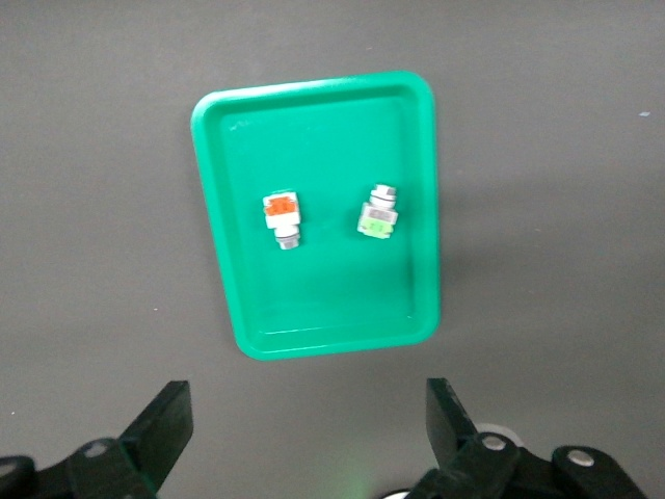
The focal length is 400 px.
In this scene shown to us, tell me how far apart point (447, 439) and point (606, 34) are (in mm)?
517

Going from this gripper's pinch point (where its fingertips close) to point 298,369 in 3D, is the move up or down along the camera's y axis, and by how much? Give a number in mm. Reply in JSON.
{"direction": "down", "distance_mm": 101}

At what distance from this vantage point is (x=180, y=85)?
1.462 ft

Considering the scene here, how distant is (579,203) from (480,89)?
0.195m

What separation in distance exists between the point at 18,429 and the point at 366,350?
51.9 centimetres

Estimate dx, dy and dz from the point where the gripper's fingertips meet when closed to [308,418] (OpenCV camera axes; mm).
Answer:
(-30, 182, 431)

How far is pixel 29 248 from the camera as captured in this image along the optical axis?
19.56 inches

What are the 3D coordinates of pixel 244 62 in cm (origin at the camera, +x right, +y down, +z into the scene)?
(-10.0, -21.0, 44.1)

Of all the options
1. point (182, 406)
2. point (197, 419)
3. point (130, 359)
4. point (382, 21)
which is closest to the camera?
point (182, 406)

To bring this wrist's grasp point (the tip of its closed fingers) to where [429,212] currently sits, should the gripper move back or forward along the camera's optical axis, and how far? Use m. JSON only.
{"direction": "forward", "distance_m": 0.308}

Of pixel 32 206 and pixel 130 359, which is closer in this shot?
pixel 32 206

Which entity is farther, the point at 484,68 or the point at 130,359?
the point at 130,359

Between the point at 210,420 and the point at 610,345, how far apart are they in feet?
1.942

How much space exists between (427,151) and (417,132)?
2.5cm

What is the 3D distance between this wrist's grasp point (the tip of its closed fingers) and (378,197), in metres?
0.335

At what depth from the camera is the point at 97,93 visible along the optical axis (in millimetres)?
444

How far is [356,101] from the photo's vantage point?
0.457m

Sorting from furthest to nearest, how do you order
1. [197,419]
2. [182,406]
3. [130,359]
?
[197,419] → [130,359] → [182,406]

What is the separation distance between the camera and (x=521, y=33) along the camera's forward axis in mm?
442

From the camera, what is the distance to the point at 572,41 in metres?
0.446

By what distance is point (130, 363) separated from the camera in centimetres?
55.5

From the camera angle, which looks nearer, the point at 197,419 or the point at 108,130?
the point at 108,130

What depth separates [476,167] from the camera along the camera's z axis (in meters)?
0.487

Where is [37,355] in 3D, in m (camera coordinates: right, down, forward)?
(-0.406, 0.138, 0.544)

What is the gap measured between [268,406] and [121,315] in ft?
0.791

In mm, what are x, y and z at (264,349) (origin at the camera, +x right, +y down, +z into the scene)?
(-93, 125, 526)

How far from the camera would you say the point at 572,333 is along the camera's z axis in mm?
567
